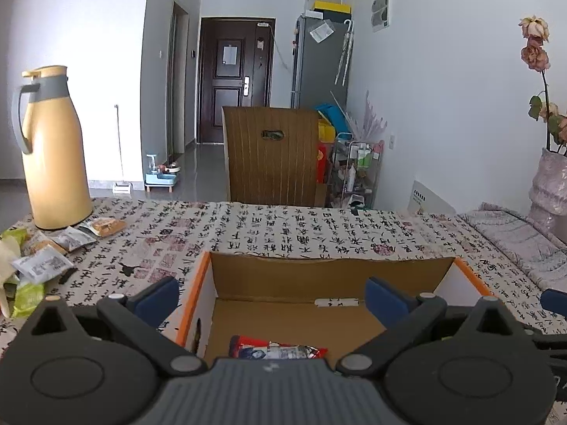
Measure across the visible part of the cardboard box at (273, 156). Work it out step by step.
Physical size ~ 37.4 cm
Endpoints: (225, 154), (317, 158)
Size in pixels = sqrt((317 - 225)**2 + (158 - 154)**2) = 92 px
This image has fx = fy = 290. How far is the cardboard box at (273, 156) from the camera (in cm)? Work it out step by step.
Depth = focal length * physical size / size in pixels = 290 * 37.4 / 92 = 117.9 cm
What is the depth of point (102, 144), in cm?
243.6
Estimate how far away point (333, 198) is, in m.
2.105
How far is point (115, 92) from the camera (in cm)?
225.3
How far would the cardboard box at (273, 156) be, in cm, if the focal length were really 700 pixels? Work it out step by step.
Depth = focal length * physical size / size in pixels = 700 * 37.4 / 92 = 284.6 cm
